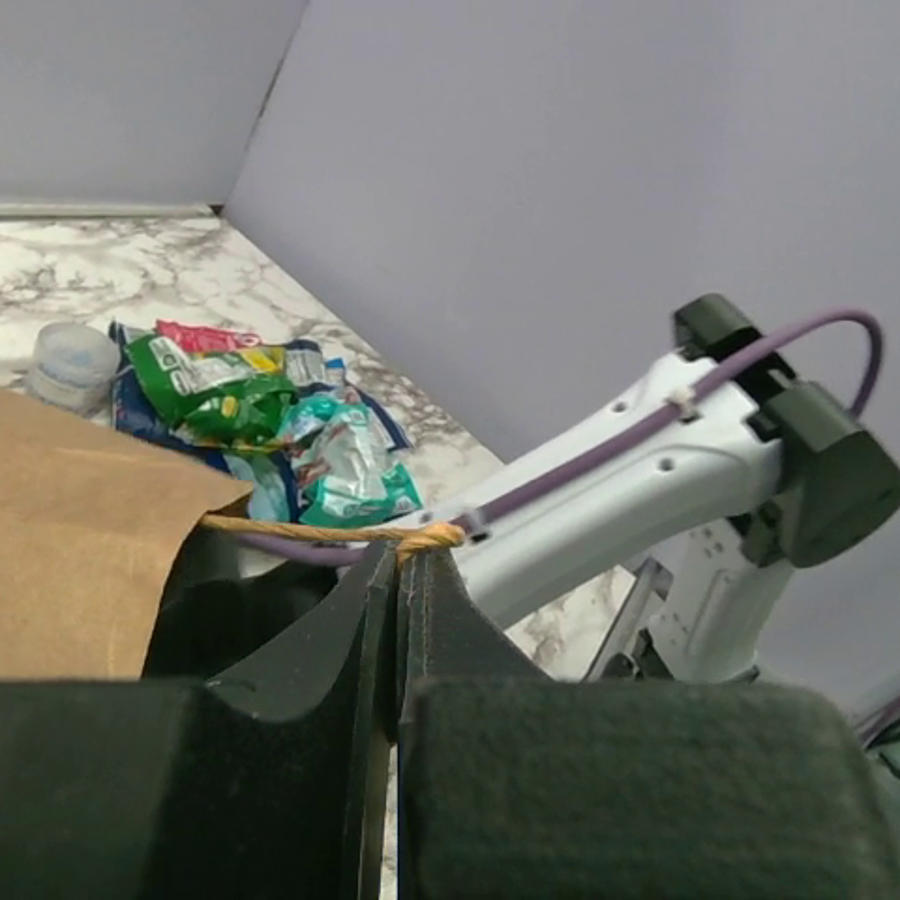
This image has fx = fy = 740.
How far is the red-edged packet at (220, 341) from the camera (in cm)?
69.4
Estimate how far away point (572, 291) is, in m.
0.831
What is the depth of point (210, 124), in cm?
89.7
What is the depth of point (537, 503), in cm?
29.7
